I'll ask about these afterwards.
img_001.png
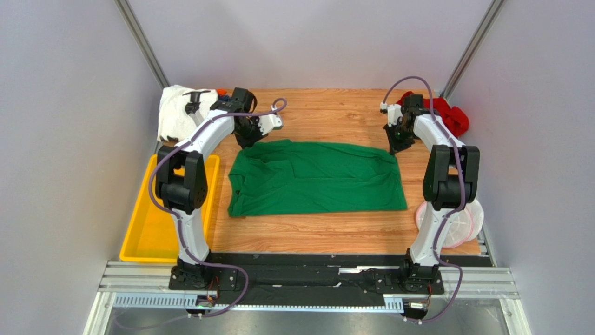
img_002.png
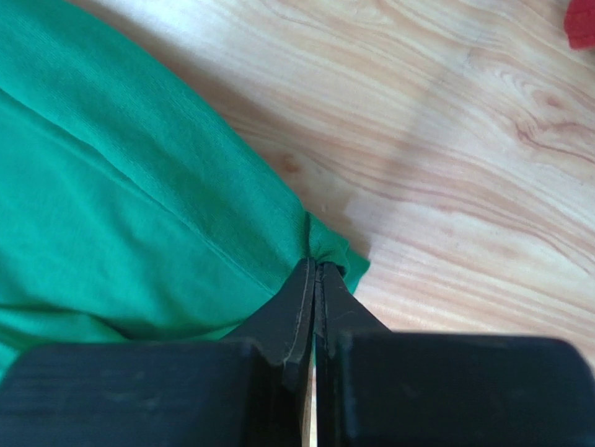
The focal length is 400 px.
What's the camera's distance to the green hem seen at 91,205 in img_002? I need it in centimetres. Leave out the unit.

17.7

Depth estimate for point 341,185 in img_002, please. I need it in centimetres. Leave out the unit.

17.3

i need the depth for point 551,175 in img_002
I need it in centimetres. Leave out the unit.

16.4

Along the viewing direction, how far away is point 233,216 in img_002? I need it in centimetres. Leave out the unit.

17.2

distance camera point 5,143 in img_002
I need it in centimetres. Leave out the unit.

16.9

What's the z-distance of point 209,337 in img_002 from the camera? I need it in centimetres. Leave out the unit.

20.6

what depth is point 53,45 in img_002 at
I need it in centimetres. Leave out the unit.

14.8

